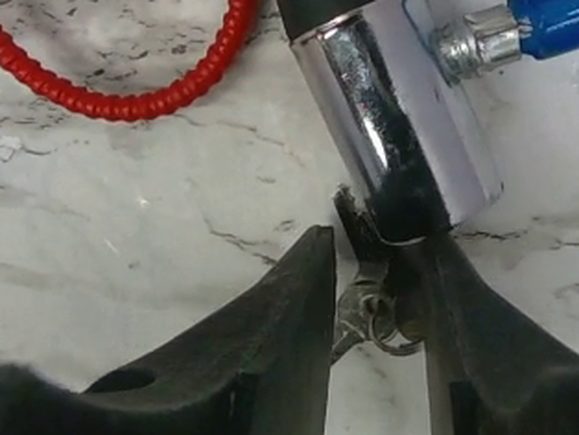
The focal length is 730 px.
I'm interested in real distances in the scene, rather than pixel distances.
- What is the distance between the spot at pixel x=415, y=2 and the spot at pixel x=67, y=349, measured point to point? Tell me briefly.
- It's about 5.0 in.
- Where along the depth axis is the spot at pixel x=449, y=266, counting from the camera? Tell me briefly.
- 4.5 in.
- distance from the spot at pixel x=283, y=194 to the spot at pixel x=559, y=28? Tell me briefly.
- ~2.7 in
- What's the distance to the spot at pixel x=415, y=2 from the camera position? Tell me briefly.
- Approximately 4.6 in.
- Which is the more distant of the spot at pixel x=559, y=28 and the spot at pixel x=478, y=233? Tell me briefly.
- The spot at pixel x=478, y=233 is deeper.
